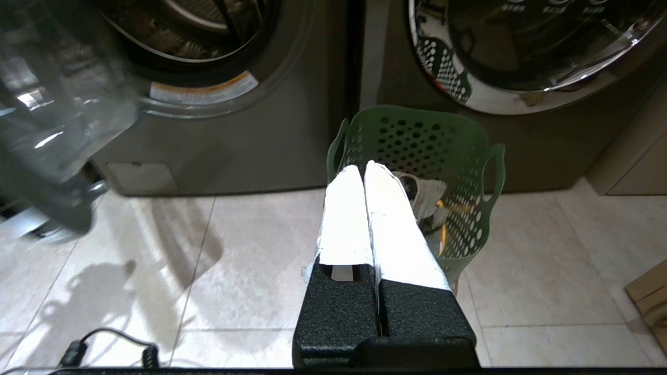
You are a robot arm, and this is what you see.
Prompt: Given the point at [645, 208] and the basket @ [417, 135], return the one farther from the camera.
Response: The point at [645, 208].

Prompt: checking depth order, the point at [593, 28] or the point at [178, 147] nearer the camera?
Response: The point at [593, 28].

Prompt: So how far away from us is the point at [532, 176] in this picture? A rough figure will do.
Response: 960 millimeters.

Prompt: I'd like to know which is nearer the camera: the point at [114, 15] or the point at [549, 241].
Response: The point at [114, 15].

Prompt: How far into the scene is the point at [339, 57], counting from the camera? A rough figure will do.
Response: 726 millimeters.

